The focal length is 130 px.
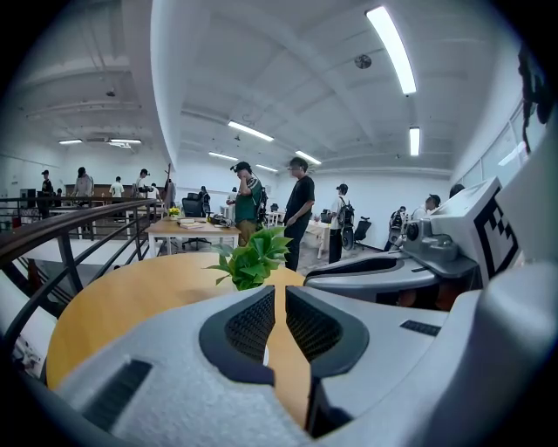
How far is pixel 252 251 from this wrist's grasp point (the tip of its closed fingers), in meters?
0.301

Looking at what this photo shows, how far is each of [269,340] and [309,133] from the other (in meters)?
4.979

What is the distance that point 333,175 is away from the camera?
514.7 centimetres

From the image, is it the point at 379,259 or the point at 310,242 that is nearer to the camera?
the point at 379,259

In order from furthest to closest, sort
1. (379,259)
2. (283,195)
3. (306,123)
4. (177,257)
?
(283,195) > (306,123) > (177,257) > (379,259)

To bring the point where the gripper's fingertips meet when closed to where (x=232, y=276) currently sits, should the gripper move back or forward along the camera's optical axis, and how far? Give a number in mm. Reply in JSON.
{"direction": "forward", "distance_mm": 275}

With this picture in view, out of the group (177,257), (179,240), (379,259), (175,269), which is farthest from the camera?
(179,240)

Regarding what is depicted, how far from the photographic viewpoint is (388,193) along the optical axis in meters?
3.614

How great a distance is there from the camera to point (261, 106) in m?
2.719

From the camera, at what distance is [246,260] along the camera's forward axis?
393 mm

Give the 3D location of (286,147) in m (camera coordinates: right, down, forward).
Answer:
(0.279, -2.953, 4.751)

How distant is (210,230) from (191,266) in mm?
804

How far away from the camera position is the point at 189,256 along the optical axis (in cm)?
67.8

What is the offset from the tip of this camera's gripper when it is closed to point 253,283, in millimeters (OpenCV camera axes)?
(-84, 125, 252)

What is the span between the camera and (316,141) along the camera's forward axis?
433.2cm

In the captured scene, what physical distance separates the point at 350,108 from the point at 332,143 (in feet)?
6.138

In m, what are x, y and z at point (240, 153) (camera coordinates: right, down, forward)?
(-1.804, -3.195, 5.547)

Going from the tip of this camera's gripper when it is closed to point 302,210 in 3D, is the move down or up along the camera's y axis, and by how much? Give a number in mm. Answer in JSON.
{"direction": "up", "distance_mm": 192}

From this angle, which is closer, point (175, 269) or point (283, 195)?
point (175, 269)

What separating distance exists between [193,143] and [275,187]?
173.13 inches

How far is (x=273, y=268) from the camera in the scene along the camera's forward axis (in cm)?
39.5

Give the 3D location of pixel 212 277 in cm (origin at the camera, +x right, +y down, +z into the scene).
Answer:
(-30.0, 24.7, 52.9)

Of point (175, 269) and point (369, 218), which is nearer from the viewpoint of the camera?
point (175, 269)

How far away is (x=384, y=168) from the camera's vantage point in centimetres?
346.5

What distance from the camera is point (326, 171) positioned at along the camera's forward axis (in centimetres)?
521.1

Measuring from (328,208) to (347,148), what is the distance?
8.226ft

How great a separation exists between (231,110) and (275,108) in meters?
1.192
